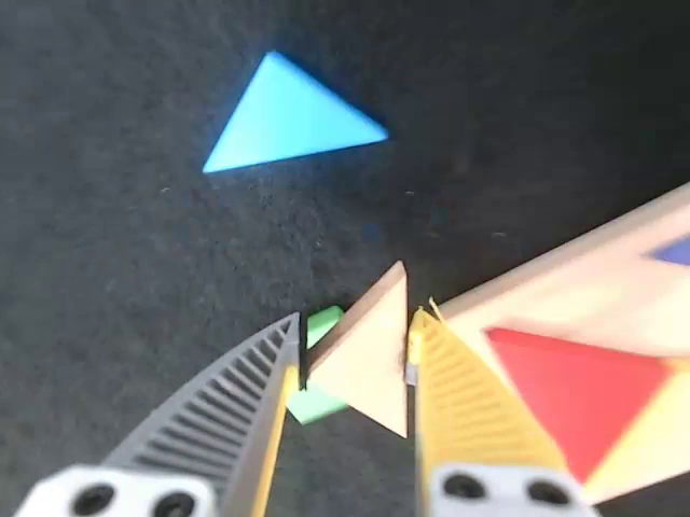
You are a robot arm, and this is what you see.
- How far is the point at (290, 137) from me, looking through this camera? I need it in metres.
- 0.119 metres.
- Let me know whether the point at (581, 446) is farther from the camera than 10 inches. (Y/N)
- N.
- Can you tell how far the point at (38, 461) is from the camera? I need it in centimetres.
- 19.0 centimetres.
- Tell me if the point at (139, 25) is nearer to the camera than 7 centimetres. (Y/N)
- N.
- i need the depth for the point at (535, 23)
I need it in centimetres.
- 10.6 centimetres.
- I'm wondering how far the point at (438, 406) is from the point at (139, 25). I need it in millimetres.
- 100 millimetres.
